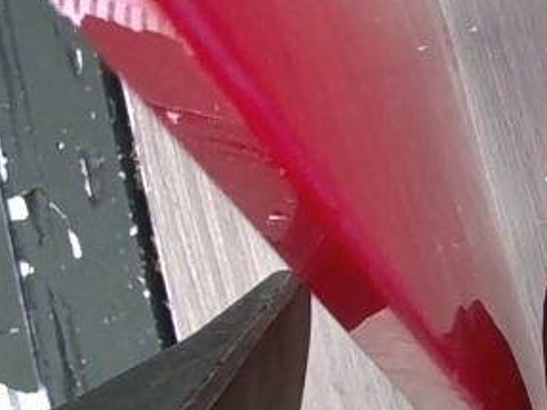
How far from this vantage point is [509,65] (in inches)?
14.98

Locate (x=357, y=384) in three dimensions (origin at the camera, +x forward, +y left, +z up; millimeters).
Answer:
(387, -40, -84)

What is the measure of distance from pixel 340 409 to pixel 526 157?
0.483ft

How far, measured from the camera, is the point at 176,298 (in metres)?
0.410

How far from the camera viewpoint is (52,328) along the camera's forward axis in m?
0.422

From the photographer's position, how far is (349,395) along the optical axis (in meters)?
0.387

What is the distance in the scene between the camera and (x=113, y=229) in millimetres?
419

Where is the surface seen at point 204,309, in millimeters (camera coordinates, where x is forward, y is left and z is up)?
(406, 30, -50)

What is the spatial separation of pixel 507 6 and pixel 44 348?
0.905ft

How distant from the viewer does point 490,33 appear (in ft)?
1.259

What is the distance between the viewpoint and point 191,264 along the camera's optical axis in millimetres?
409

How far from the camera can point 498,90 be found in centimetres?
38.1

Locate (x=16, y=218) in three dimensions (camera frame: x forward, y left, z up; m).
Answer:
(0.430, 0.121, -0.007)

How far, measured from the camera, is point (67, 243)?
0.424 meters
